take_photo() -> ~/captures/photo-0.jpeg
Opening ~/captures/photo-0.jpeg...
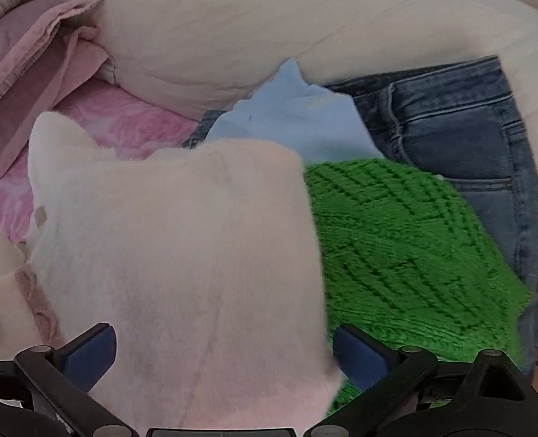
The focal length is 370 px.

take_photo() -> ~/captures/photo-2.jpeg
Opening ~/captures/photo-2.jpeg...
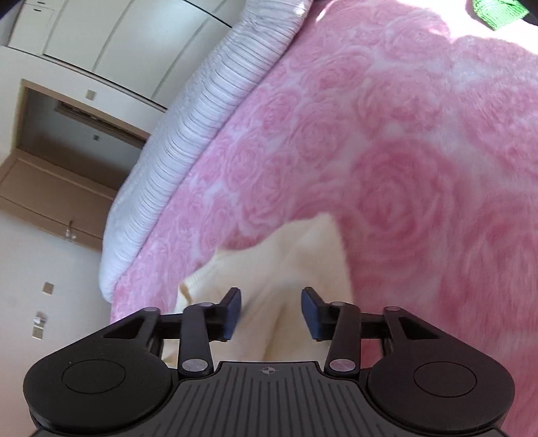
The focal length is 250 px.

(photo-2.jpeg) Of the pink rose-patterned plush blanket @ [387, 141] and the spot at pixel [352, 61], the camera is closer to the pink rose-patterned plush blanket @ [387, 141].
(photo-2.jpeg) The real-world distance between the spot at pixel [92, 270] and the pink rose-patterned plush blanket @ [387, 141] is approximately 240.6 centimetres.
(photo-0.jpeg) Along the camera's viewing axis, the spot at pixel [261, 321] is 14.7 centimetres out.
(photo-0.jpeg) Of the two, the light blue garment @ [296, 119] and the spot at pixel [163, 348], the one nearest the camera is the spot at pixel [163, 348].
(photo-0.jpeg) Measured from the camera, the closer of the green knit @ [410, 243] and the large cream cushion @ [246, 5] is the green knit.
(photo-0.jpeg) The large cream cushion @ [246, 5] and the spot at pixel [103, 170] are 31.8 centimetres apart.
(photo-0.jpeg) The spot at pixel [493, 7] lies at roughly 27.9 centimetres from the camera.
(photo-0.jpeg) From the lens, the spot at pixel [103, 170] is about 18.1 centimetres away.
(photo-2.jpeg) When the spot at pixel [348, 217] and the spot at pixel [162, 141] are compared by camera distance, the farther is the spot at pixel [162, 141].
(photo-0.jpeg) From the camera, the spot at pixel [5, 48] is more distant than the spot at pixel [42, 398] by 37.4 centimetres.
